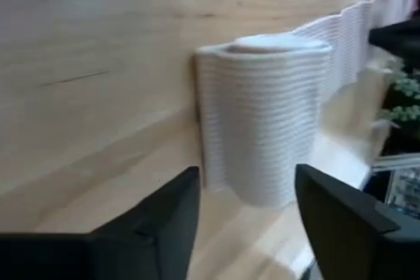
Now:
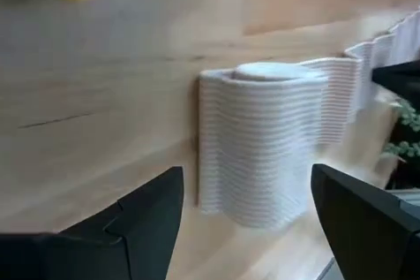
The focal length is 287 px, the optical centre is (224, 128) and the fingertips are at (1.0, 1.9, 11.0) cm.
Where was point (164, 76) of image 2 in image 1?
[173, 35]
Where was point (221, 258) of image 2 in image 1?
[228, 234]
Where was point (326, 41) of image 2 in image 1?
[328, 1]
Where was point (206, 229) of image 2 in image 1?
[214, 206]
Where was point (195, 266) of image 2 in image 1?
[204, 243]
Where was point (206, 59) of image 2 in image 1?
[216, 17]
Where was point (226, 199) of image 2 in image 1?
[231, 176]
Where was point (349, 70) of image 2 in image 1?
[349, 30]
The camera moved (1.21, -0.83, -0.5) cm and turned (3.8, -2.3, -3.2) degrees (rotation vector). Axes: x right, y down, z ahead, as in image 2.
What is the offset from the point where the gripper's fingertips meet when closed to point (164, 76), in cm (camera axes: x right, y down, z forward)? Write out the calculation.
In image 1: (173, 35)
Lens distortion: small
Without the rotation = (173, 35) rotated by (-3.8, 2.3, 3.2) degrees = (190, 54)
Shift in x = 190 - 164 = 26 px
Pixels from centre = 190 - 224 = -34 px
Depth = (focal length · move right - pixels from centre · move ahead) / shift = (287 · 1.21 - (-34) · (-0.5)) / 26 = (347.27 - 17) / 26 = 330.27 / 26 = 12.7 cm
Right of the camera = (x - centre x) · depth / focal length = (164 - 224) · 12.7 / 287 = -2.7 cm
Down from the camera = (y - centre y) · depth / focal length = (76 - 128) · 12.7 / 287 = -2.3 cm
Offset = (right, down, depth) - fingertips = (-2.7, -2.3, 12.7) - (1.0, 1.9, 11.0) = (-3.7, -4.2, 1.7) cm
Between the fingers? no
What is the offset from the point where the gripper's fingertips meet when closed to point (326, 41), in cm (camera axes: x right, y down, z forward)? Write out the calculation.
In image 1: (328, 1)
Lens distortion: small
Without the rotation = (328, 1) rotated by (-3.8, 2.3, 3.2) degrees = (345, 28)
Shift in x = 345 - 326 = 19 px
Pixels from centre = 345 - 224 = 121 px
Depth = (focal length · move right - pixels from centre · move ahead) / shift = (287 · 1.21 - 121 · (-0.5)) / 19 = (347.27 - (-60.5)) / 19 = 407.77 / 19 = 21.5 cm
Right of the camera ≈ 7.8 cm
Down from the camera ≈ -6.6 cm
Offset = (right, down, depth) - fingertips = (7.8, -6.6, 21.5) - (1.0, 1.9, 11.0) = (6.8, -8.5, 10.5) cm
Between the fingers? no
